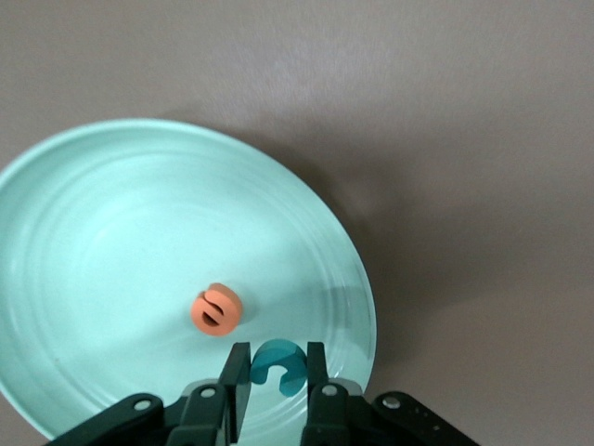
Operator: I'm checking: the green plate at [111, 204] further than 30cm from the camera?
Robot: nope
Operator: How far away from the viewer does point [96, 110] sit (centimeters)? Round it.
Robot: That's 17cm.
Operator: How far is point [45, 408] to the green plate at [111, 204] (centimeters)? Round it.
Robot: 12cm or so.
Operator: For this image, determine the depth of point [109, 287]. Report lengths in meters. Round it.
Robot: 0.18m from the camera.
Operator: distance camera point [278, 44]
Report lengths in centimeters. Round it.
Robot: The camera is 16cm from point [278, 44].
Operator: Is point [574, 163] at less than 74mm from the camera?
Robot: nope
